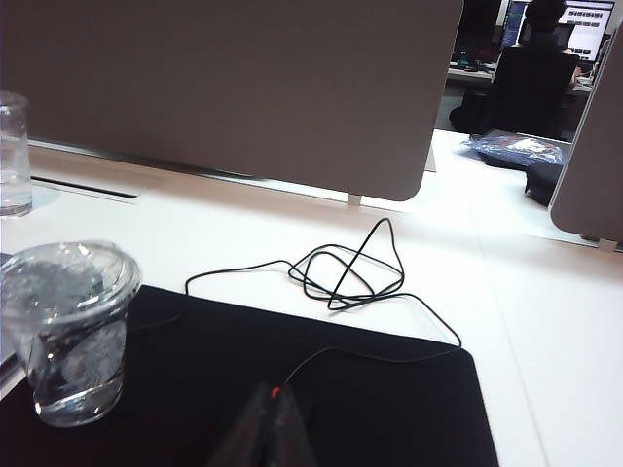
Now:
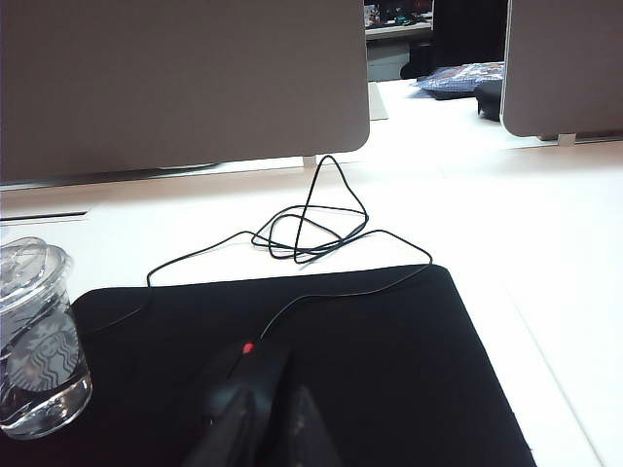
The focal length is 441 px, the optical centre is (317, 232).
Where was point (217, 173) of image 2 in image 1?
[261, 187]
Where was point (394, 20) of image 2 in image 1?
[457, 63]
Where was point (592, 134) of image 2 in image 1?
out of view
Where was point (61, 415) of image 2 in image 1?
[94, 411]
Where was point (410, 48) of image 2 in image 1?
[465, 92]
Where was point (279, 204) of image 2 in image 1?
[319, 239]
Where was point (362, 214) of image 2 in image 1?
[399, 273]
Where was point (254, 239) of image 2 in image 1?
[291, 271]
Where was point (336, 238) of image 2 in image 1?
[369, 292]
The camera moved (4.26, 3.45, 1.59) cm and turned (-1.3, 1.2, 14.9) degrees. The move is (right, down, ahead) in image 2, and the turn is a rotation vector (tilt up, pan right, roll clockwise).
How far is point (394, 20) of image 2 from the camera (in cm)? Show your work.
In image 1: (457, 63)
Lens distortion: small
Corrected for the turn = (457, 63) rotated by (1.3, -1.2, -14.9) degrees = (399, 23)
Disparity in x = 399 - 394 = 5 px, too small to triangulate
Depth ≈ 385.3 cm
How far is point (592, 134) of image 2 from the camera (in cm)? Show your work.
In image 1: out of view, so can't triangulate
Depth ≈ 70.6 cm
